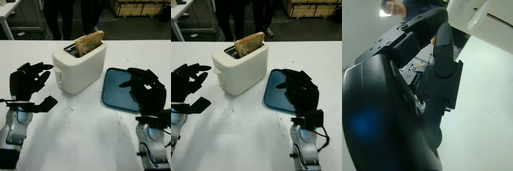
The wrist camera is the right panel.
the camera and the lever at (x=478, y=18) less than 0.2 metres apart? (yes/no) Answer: yes
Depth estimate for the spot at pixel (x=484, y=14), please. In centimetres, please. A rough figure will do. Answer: Somewhere near 12 centimetres.
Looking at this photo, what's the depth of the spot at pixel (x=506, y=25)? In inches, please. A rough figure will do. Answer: Maybe 5 inches.
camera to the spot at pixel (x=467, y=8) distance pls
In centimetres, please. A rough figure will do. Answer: Roughly 13 centimetres from the viewpoint.
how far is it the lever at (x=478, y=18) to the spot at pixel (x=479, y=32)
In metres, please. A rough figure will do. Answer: 0.04 metres or so.
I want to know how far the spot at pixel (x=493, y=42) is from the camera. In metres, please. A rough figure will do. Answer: 0.16 metres.
